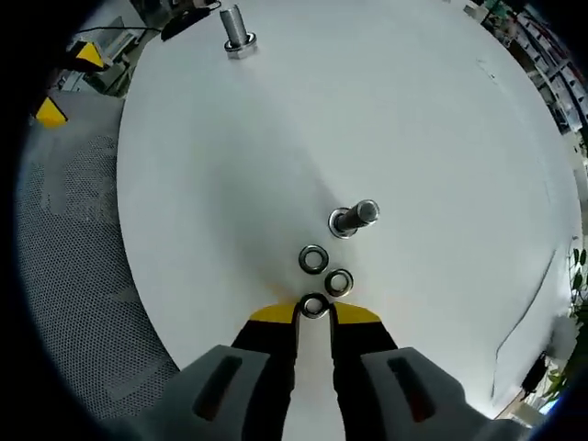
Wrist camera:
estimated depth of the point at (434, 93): 140 millimetres
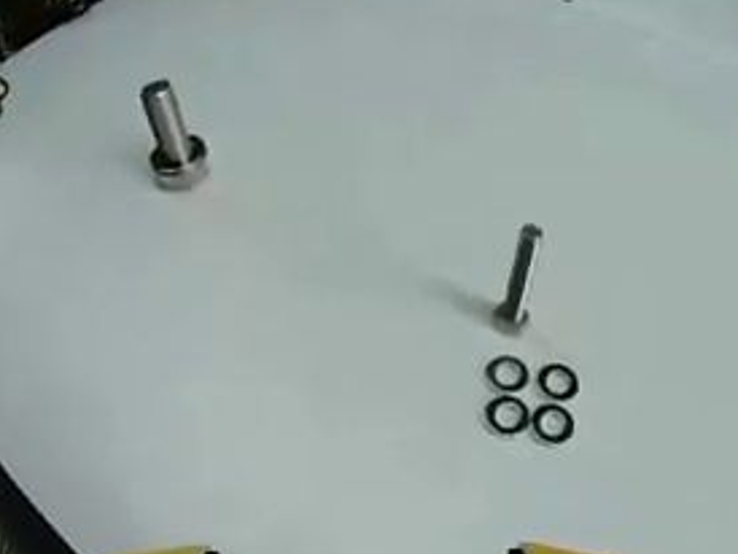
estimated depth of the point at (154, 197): 334 millimetres
